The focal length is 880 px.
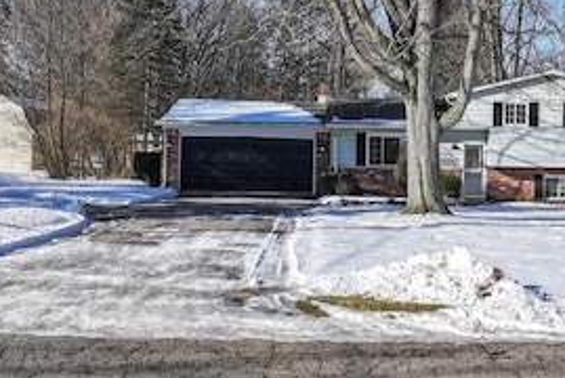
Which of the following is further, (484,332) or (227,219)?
(227,219)

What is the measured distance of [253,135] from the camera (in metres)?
35.0

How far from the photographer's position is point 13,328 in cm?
783

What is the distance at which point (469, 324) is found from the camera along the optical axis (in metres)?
8.19

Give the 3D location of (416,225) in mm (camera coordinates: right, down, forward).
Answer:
(2957, 807, 19216)

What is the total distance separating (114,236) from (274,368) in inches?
428

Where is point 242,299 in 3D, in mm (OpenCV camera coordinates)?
(-407, 1178, 9665)

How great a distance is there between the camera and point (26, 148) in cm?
4595

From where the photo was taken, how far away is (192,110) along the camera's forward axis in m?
36.2

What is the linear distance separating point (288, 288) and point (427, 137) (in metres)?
12.3

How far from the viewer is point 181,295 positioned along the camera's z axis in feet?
32.6

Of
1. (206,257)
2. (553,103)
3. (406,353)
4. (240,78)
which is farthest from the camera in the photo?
(240,78)

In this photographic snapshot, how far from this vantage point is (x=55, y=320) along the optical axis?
8.28 m

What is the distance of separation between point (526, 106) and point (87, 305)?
2740cm

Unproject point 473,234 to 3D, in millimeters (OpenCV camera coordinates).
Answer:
(3901, 926, 17741)

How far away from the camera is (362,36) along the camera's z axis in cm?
2210

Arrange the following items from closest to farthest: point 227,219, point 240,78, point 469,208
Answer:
1. point 227,219
2. point 469,208
3. point 240,78

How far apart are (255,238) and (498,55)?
3034 cm

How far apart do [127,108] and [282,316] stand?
3926 cm

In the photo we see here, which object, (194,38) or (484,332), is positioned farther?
(194,38)

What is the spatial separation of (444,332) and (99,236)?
33.2 feet

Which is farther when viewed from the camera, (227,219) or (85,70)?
(85,70)

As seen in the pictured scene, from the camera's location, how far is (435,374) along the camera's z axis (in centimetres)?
628
